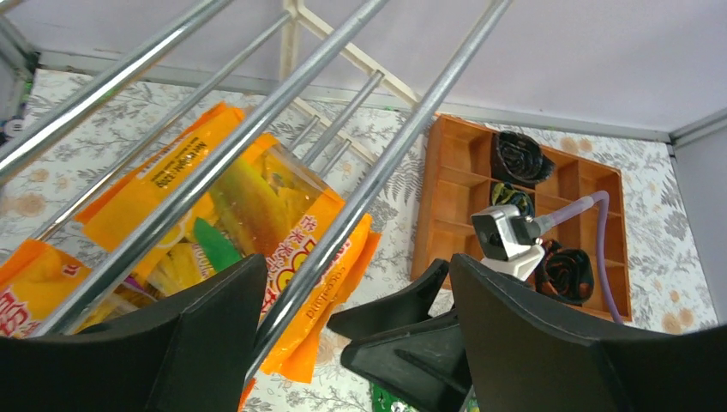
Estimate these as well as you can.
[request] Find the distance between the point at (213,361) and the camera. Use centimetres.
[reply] The depth of the point at (213,361) is 9.4 centimetres.
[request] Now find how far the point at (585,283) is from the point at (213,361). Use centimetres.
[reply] The segment joining the point at (213,361) and the point at (585,283) has a length of 57.5 centimetres.
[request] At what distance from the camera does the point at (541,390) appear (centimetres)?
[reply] Measured from the camera, the point at (541,390) is 7.3 centimetres away.
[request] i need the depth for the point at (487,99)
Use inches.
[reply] The estimated depth of the point at (487,99) from the camera is 25.7 inches.
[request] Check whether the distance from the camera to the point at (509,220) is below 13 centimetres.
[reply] nope
